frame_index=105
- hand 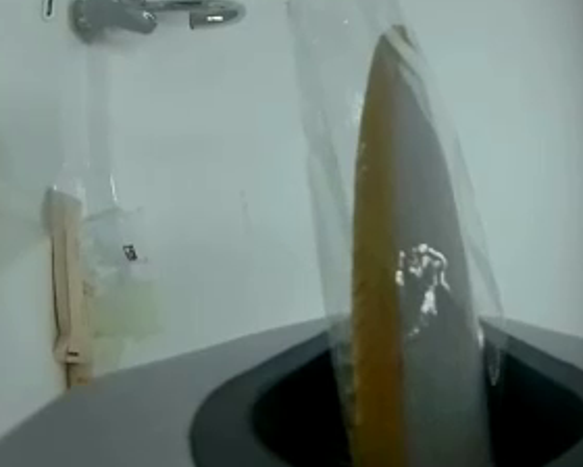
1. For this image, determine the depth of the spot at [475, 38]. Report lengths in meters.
0.619
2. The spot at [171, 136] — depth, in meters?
0.548
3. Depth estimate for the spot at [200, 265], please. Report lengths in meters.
0.607
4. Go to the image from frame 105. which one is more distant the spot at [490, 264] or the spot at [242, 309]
spot at [490, 264]
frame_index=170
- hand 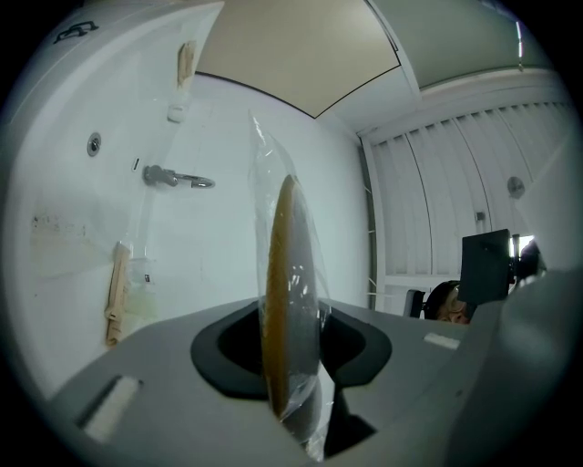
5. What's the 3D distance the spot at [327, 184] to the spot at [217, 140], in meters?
0.830
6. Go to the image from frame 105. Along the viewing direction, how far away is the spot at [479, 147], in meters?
0.693
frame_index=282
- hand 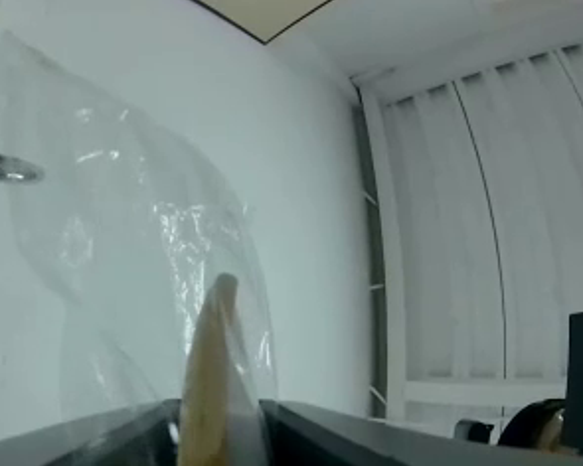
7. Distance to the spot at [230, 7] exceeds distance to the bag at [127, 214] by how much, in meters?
0.404
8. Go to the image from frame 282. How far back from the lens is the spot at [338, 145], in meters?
1.693
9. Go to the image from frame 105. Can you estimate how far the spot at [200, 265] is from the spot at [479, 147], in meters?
0.705
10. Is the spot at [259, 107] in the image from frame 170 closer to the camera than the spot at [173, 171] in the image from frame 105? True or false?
False.
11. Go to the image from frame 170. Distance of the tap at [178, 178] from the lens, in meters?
0.397
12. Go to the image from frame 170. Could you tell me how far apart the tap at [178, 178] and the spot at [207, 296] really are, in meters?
0.471
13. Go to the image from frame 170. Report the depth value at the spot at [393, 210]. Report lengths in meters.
1.415
